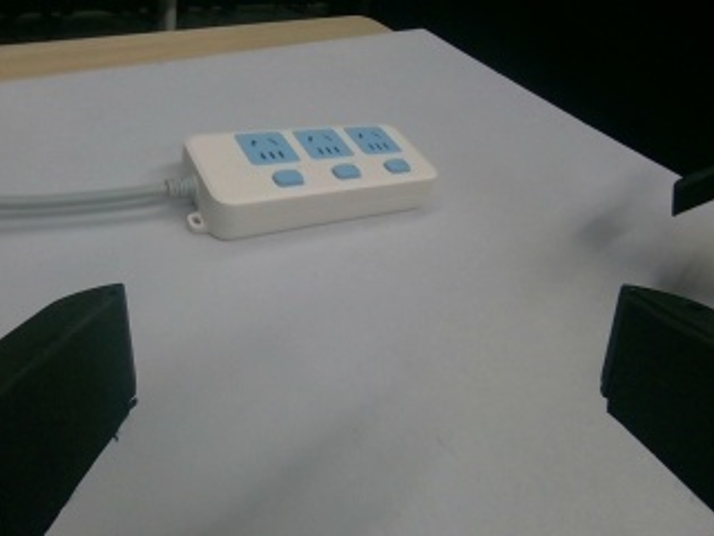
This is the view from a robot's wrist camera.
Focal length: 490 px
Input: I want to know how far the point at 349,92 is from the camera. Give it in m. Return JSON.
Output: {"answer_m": 0.458}
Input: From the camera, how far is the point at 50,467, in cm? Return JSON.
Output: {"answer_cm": 6.1}
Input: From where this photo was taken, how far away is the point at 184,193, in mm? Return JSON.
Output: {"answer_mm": 275}
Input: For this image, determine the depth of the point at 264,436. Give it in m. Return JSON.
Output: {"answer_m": 0.208}
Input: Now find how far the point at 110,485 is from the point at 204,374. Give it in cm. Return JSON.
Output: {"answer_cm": 5.9}
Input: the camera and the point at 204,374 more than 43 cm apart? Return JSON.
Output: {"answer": false}
